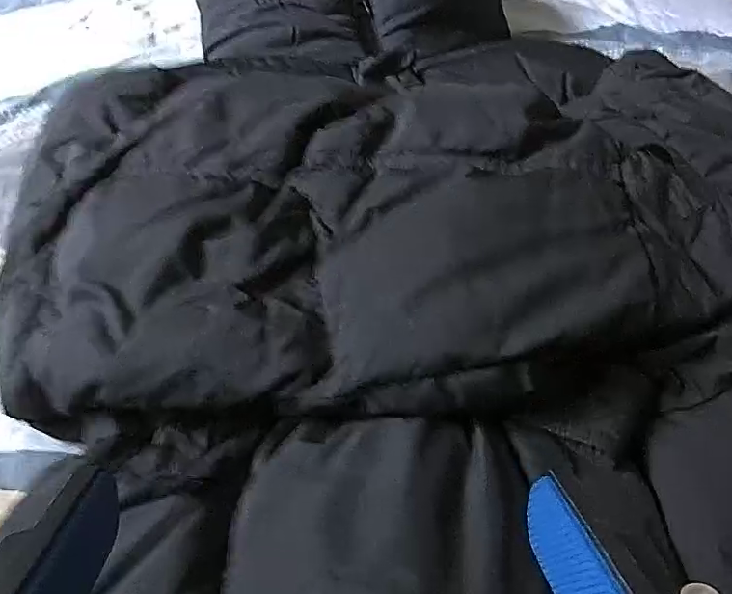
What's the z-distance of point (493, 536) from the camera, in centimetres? Close to 16.8 centimetres.
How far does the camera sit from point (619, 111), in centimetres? Approximately 31.6 centimetres.
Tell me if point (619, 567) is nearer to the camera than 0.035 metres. No
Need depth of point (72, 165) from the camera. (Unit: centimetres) About 27.6 centimetres.
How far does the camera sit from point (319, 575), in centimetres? Estimated at 15.9 centimetres.
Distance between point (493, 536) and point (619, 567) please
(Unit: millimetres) About 97 millimetres apart.
